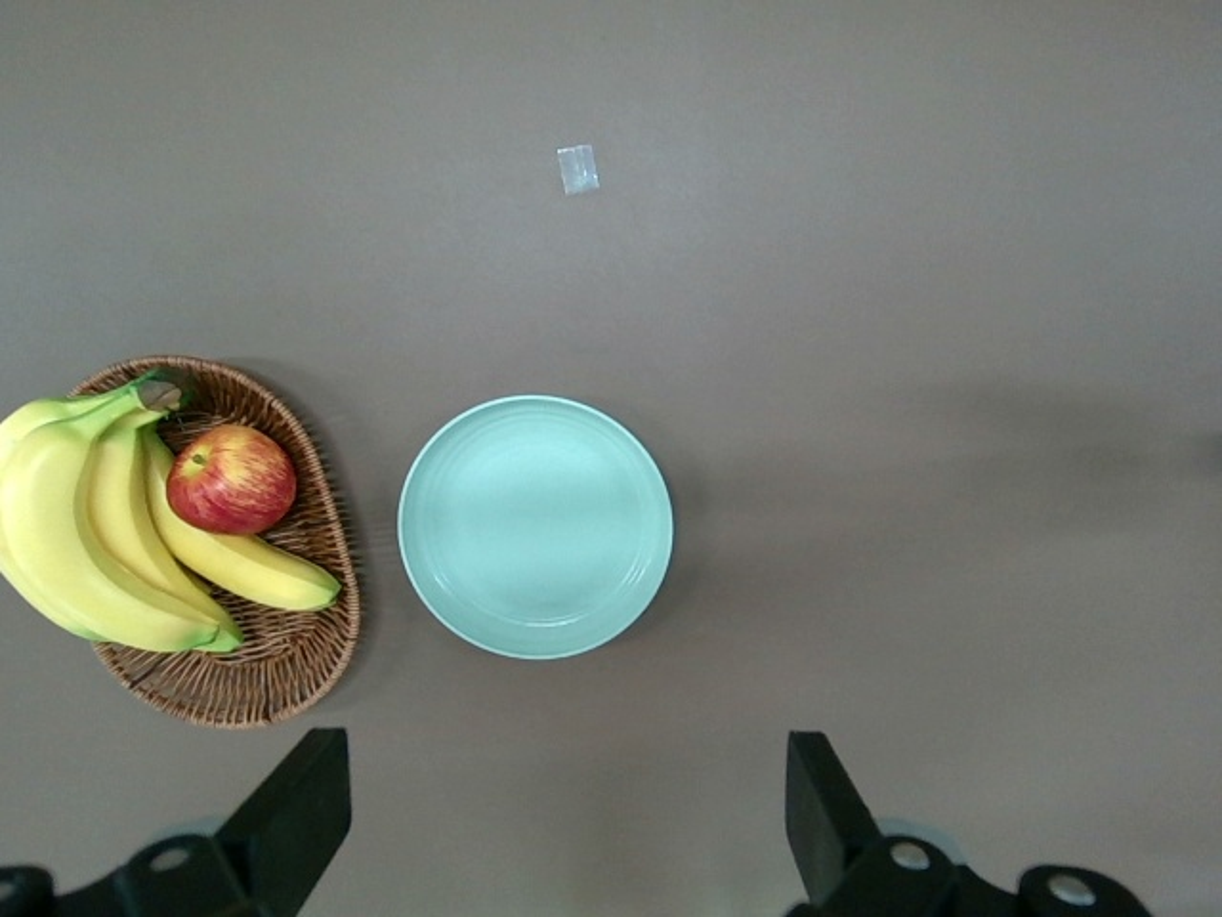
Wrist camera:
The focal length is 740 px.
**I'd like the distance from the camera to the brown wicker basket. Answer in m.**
0.565

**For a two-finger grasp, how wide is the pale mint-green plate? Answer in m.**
0.199

